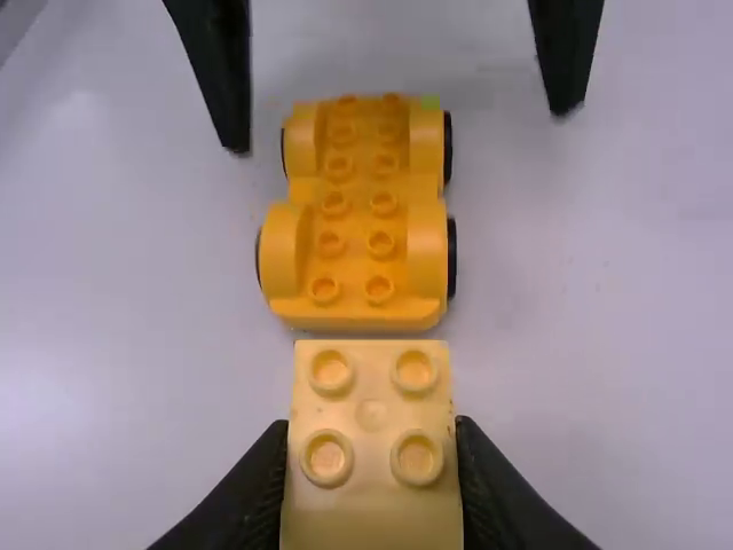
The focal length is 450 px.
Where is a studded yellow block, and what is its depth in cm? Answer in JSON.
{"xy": [372, 463], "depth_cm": 8.1}
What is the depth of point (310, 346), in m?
0.092
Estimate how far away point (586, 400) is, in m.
0.131
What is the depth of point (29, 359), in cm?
15.9
